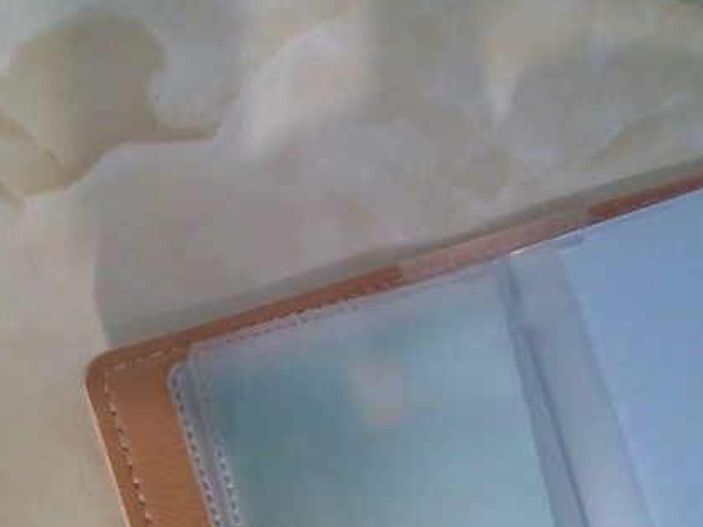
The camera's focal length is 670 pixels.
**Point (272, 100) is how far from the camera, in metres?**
Looks like 0.125m.

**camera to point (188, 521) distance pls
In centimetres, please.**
Maybe 10.4cm.

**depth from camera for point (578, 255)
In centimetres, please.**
It's roughly 13.5cm from the lens.

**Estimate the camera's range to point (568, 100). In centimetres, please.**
About 14.7cm.

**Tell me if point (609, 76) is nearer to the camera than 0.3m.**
Yes

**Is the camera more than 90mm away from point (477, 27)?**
Yes

